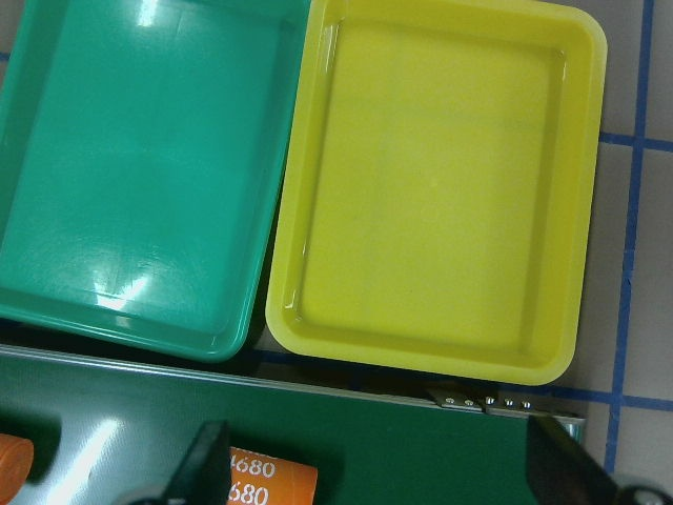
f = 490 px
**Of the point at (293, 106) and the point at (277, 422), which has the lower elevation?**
The point at (293, 106)

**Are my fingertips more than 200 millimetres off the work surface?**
Yes

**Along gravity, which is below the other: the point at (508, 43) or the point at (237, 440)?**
The point at (508, 43)

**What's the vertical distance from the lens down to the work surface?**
Around 440 millimetres

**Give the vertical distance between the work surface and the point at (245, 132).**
Around 0 millimetres

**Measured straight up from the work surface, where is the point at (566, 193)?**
Around 18 millimetres

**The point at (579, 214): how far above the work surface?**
Around 29 millimetres

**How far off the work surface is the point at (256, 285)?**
Around 22 millimetres

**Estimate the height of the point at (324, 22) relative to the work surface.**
Around 24 millimetres

